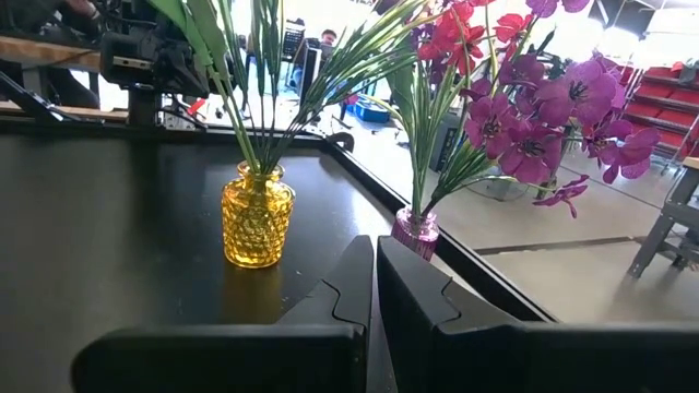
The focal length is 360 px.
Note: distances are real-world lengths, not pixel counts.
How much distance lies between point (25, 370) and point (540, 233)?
2.997m

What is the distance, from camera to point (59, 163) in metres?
0.495

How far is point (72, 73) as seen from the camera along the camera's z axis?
5.124ft

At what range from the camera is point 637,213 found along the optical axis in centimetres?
354.6

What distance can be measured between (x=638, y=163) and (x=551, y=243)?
8.865 ft

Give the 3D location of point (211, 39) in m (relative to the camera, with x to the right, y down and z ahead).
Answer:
(-0.104, -0.118, 0.272)

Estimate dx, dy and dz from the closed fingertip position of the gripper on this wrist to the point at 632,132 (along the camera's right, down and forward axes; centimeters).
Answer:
(17.2, -5.7, 11.5)

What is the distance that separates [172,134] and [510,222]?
2.701 meters

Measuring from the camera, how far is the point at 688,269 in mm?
2547

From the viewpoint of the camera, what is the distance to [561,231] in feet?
9.157

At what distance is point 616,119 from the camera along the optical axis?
8.71 inches

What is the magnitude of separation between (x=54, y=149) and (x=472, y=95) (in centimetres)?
60.2

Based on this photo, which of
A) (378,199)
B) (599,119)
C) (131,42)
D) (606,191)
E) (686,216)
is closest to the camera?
(599,119)

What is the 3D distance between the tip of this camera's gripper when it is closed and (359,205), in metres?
0.450

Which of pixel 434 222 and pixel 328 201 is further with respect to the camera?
pixel 328 201

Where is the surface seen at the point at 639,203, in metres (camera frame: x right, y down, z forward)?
(3.228, 0.121, 3.869)

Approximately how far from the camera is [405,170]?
3.495 metres

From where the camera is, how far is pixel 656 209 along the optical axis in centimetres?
375.6

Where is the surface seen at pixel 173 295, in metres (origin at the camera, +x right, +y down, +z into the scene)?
(-0.152, 0.090, 0.309)

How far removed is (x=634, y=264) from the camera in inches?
94.16

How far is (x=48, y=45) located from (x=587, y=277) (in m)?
2.988

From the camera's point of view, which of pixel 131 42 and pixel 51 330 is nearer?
pixel 51 330

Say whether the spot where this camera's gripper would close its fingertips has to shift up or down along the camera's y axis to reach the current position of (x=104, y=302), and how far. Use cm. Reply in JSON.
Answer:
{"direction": "down", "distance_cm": 7.1}

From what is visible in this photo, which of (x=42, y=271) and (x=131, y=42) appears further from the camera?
(x=131, y=42)

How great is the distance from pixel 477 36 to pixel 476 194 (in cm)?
314.4

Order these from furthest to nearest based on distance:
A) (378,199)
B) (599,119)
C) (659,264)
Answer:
(659,264)
(378,199)
(599,119)

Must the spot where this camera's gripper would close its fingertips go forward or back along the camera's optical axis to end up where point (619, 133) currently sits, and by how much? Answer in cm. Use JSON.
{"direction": "forward", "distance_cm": 11.4}
